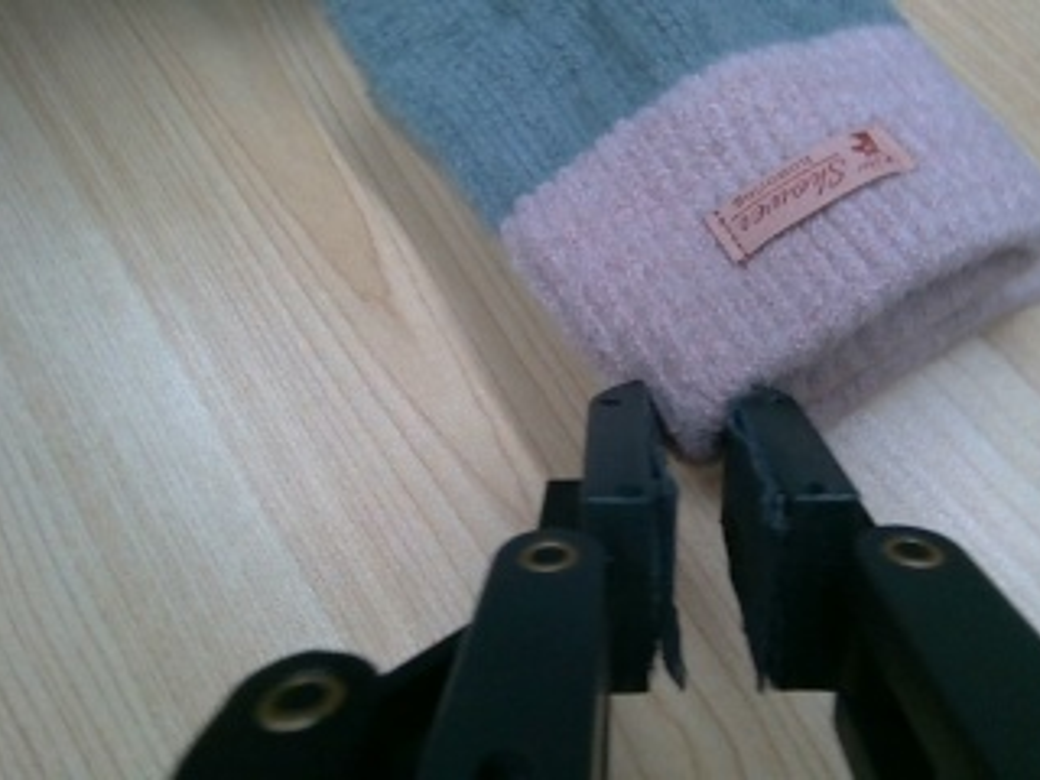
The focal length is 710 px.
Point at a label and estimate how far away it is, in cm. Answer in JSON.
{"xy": [859, 154], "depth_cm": 11.1}
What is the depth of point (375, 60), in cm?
13.8
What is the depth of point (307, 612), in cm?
12.2
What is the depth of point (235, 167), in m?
0.148
